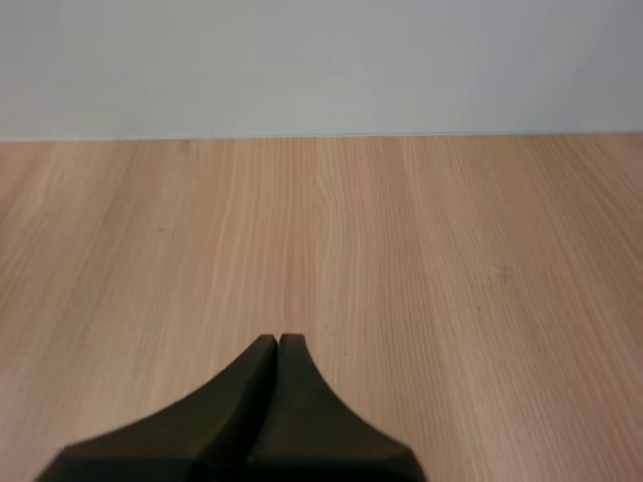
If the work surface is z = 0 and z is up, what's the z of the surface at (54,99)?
Its height is 4.9 centimeters.
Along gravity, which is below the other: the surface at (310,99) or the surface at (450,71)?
It's the surface at (310,99).
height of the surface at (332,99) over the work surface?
Its height is 4.4 centimeters.
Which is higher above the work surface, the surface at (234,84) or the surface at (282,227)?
It's the surface at (234,84).
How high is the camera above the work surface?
It's 25.0 centimeters up.
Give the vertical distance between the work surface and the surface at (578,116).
It's 2.2 centimeters up.
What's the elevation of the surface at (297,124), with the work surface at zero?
Its height is 1.6 centimeters.
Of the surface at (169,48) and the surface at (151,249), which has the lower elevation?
The surface at (151,249) is lower.
